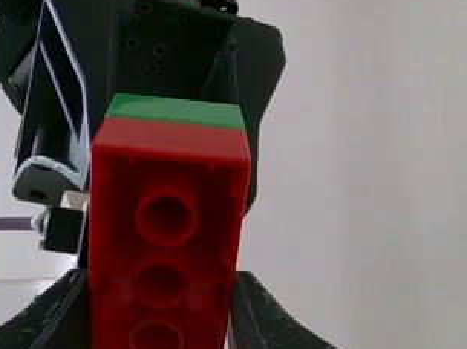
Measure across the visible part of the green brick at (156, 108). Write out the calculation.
Actual size: about 3.1 cm
Edge pixels: (111, 104), (241, 117)
Apparent size = sqrt((241 - 111)^2 + (117 - 104)^2) = 131 px
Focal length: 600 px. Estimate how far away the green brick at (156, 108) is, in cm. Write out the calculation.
Distance from the camera = focal length * actual size / apparent size = 600 * 3.1 / 131 = 14.2 cm
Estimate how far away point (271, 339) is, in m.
0.098
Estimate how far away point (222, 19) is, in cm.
20.6
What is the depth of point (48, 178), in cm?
24.0
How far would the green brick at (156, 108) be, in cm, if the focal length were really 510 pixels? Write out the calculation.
Distance from the camera = focal length * actual size / apparent size = 510 * 3.1 / 131 = 12.1 cm
